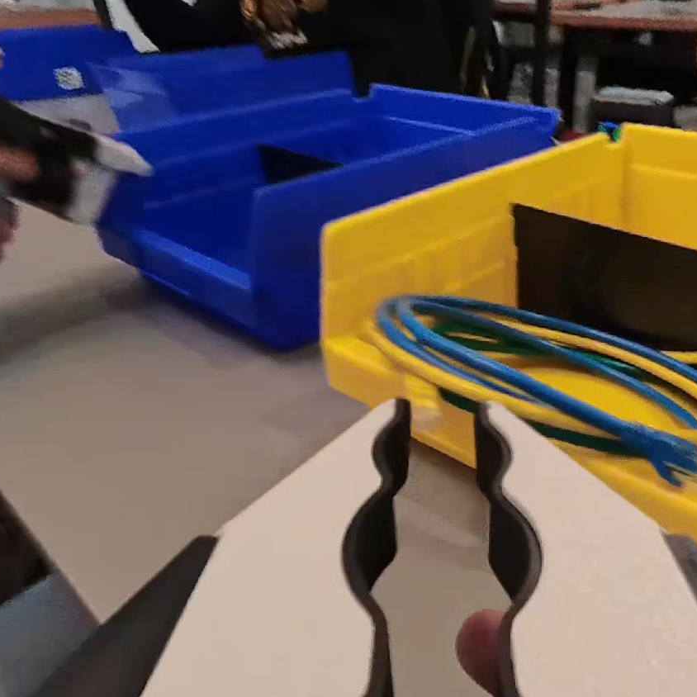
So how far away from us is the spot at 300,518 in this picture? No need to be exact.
10 cm.
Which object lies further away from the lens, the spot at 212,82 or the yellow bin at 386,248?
The spot at 212,82.
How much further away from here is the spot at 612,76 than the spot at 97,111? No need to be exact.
158 cm.
